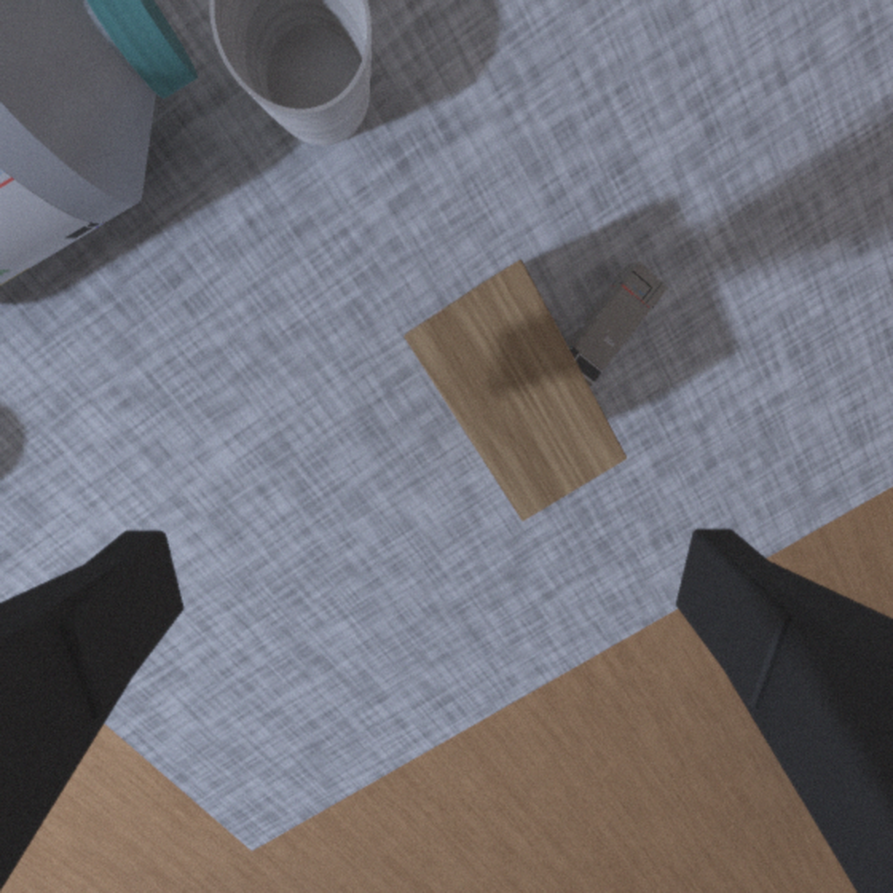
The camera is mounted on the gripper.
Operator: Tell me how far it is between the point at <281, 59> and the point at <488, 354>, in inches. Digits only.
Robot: 6
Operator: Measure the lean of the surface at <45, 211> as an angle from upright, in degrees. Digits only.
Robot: 20
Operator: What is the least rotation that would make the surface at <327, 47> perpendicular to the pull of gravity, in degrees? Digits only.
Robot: 0
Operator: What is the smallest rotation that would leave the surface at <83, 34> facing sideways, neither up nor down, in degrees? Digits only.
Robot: 50
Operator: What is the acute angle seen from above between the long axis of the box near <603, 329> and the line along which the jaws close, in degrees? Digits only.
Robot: 55
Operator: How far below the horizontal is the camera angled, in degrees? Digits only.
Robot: 74
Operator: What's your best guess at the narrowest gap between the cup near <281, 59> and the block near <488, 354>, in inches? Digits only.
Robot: 3
